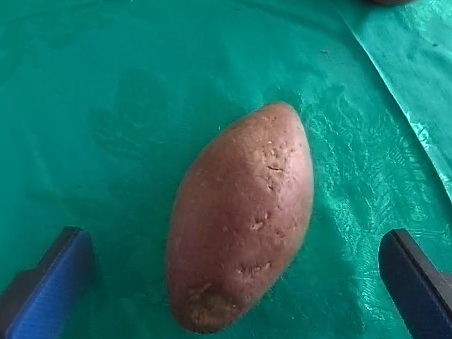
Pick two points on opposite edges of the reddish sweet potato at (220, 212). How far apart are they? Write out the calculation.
True span ≈ 3.7 cm
Endpoints: (174, 200), (305, 234)
Span in the image = √((305 − 174)² + (234 − 200)²) = 135 px
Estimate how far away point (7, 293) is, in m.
0.073
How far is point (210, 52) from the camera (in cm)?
16.9
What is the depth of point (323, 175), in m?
0.140
